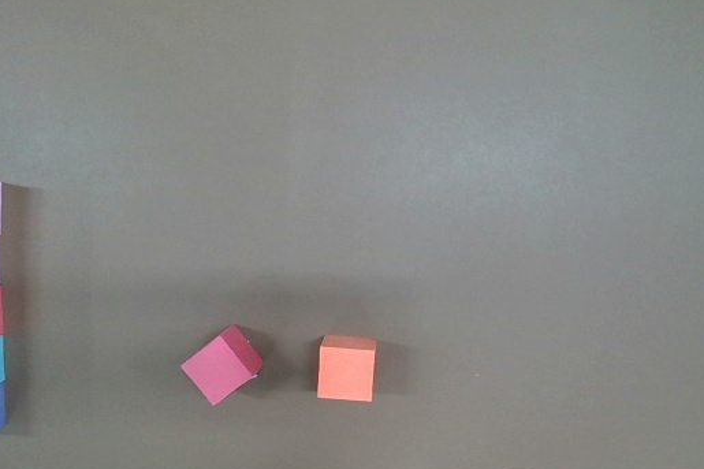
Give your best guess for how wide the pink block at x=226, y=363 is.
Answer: Somewhere near 0.074m.
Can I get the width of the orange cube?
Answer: Something like 0.059m.
